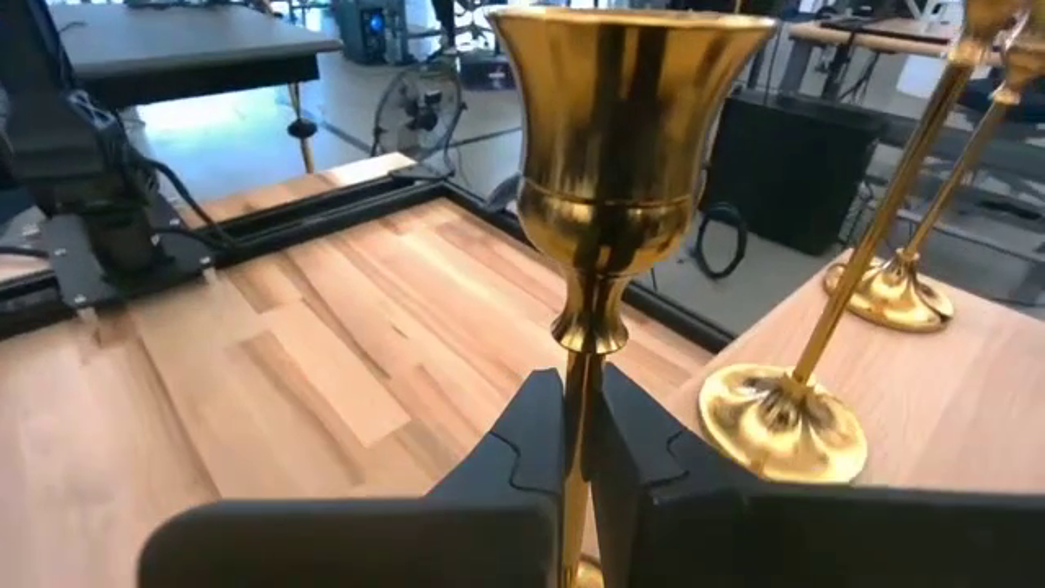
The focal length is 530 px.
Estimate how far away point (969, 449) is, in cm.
22.1
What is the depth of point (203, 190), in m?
2.578
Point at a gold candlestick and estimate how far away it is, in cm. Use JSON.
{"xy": [626, 72], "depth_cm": 7.0}
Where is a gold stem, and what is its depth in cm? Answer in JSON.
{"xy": [959, 71], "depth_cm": 14.0}
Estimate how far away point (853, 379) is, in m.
0.253
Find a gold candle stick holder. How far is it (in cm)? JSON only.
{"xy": [902, 302], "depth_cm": 29.3}
